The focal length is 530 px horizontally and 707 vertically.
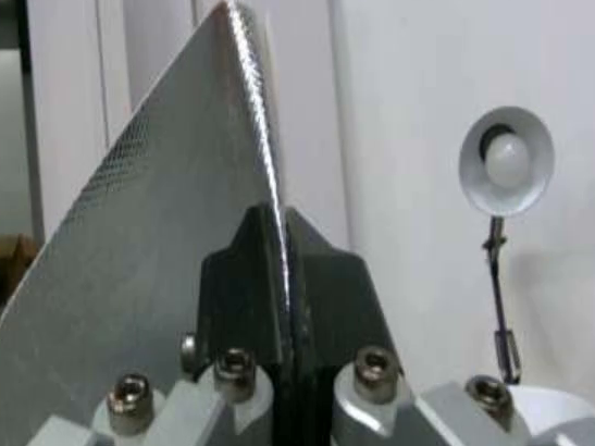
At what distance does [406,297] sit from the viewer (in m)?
1.407

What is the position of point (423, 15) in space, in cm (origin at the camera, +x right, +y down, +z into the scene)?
(29.1, -36.5, 128.5)

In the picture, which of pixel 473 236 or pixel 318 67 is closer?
pixel 473 236

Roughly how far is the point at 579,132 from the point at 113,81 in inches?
36.01

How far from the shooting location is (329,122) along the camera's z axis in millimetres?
1536

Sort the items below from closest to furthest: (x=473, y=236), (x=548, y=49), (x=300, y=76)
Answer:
(x=548, y=49)
(x=473, y=236)
(x=300, y=76)

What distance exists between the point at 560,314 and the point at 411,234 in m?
0.403

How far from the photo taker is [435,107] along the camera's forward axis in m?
1.275

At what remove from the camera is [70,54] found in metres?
1.180

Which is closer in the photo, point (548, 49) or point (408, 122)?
point (548, 49)

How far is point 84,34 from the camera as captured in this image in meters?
1.122

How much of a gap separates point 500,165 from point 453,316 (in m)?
0.549

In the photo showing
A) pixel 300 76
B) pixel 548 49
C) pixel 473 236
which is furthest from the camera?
pixel 300 76

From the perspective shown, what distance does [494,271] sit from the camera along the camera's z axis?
105.0cm

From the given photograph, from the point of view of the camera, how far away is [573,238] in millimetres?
1012

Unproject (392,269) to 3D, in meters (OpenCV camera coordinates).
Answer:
(0.245, 0.092, 1.449)

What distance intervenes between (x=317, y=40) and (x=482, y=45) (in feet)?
1.687

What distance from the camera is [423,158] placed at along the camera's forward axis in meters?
1.318

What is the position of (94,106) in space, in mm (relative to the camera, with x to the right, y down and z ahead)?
(-443, -191, 1106)

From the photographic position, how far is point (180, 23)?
1373 millimetres

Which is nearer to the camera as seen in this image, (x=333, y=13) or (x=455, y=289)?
(x=455, y=289)

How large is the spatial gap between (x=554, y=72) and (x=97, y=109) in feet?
2.950

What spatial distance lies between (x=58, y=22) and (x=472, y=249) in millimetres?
1042
